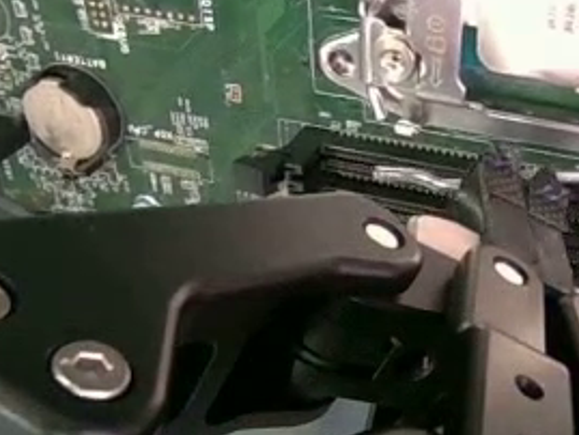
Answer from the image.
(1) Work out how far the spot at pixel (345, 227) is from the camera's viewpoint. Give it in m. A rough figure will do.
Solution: 0.11 metres
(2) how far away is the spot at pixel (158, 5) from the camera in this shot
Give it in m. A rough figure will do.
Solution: 0.18 metres
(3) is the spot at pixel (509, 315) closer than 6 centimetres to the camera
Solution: No
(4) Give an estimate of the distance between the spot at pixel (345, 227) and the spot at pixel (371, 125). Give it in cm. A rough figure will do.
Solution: 7 centimetres
